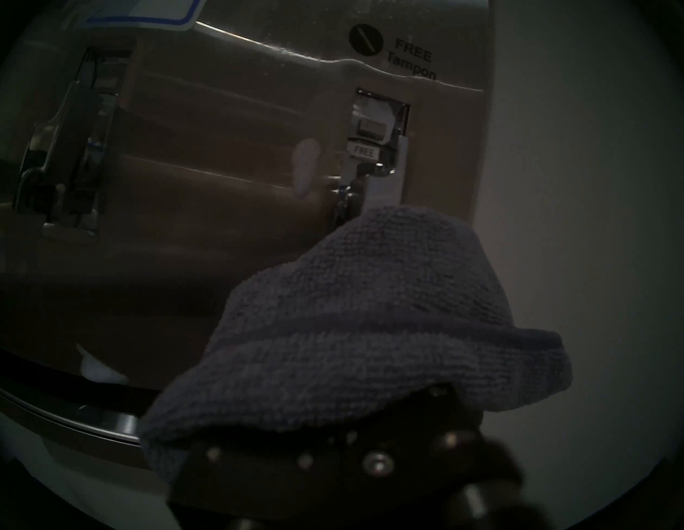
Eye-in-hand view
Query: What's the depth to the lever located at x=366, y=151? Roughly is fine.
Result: 11 cm.
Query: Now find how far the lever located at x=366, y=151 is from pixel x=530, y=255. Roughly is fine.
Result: 20 cm.
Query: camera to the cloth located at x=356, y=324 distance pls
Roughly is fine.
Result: 7 cm.
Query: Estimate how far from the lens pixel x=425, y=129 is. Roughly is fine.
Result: 12 cm.
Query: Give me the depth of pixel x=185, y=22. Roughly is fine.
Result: 8 cm.
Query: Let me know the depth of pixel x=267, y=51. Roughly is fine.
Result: 10 cm.
